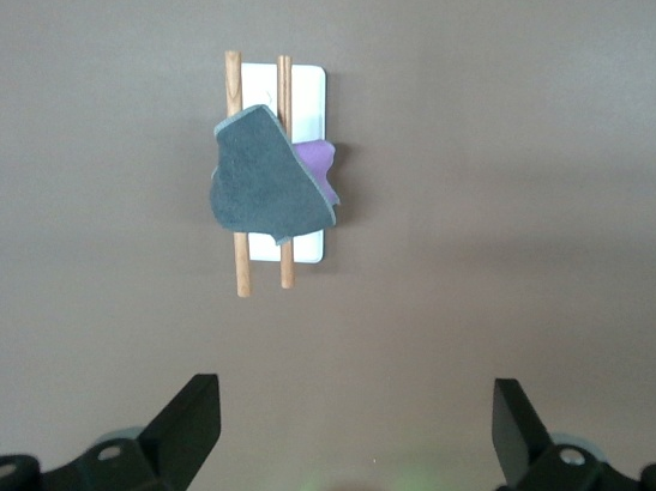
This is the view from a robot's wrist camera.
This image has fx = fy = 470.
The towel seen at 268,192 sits 31.7 cm from the gripper's fingertips.
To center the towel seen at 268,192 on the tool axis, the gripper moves 10.5 cm left and 7.1 cm up.
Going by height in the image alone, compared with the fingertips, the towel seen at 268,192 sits higher.
